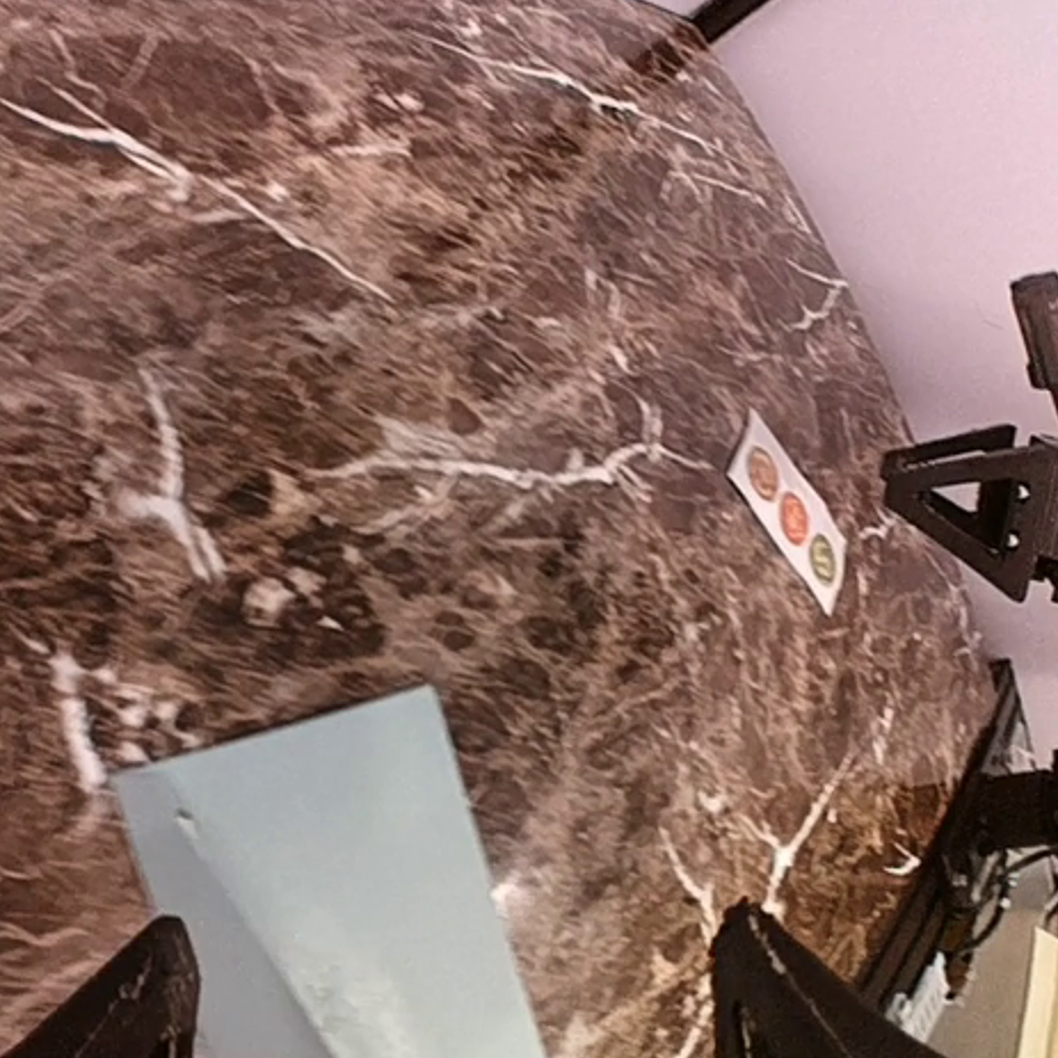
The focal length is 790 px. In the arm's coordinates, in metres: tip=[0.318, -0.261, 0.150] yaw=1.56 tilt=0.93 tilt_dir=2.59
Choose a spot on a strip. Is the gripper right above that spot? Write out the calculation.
Strip: at (791, 510)
Going straight down, the gripper lands at: (180, 871)
Error right in the image ≈ 0.335 m
Error up in the image ≈ 0.178 m
Image right, in the arm's axes = (cos(yaw), sin(yaw)) = (cos(1.56), sin(1.56)) = (0.011, 1.000)
Image up, in the arm's axes = (-sin(yaw), cos(yaw)) = (-1.000, 0.011)
Move = error right × image right + error up × image up = 0.335 × (0.011, 1.000) + 0.178 × (-1.000, 0.011) = (-0.174, 0.337) m
New position = tip + move = (0.318, -0.261) + (-0.174, 0.337) = (0.144, 0.076) m
Length of the move = √((-0.174)² + 0.337²) = 0.379 m
Lined up (within 0.02 m)? 0.379 ≥ 0.02, so no
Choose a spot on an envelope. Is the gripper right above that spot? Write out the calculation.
Envelope: at (327, 887)
Going straight down, the gripper lands at: (180, 871)
Error right in the image ≈ 0.046 m
Error up in the image ≈ -0.006 m
Image right, in the arm's axes = (cos(yaw), sin(yaw)) = (cos(1.56), sin(1.56)) = (0.011, 1.000)
Image up, in the arm's axes = (-sin(yaw), cos(yaw)) = (-1.000, 0.011)
Move = error right × image right + error up × image up = 0.046 × (0.011, 1.000) + (-0.006) × (-1.000, 0.011) = (0.007, 0.046) m
New position = tip + move = (0.318, -0.261) + (0.007, 0.046) = (0.325, -0.215) m
Length of the move = √(0.007² + 0.046²) = 0.047 m
Lined up (within 0.02 m)? 0.047 ≥ 0.02, so no
